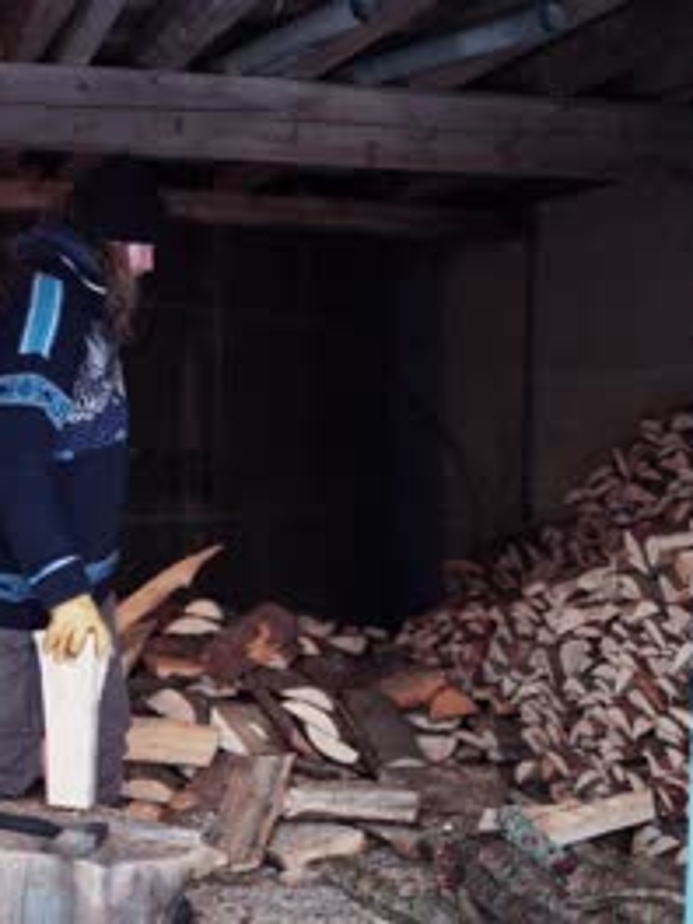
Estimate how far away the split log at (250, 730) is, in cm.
648.8
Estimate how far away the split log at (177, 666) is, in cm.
678.1
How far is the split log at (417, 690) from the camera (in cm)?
710.9
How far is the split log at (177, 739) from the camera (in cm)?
627.0
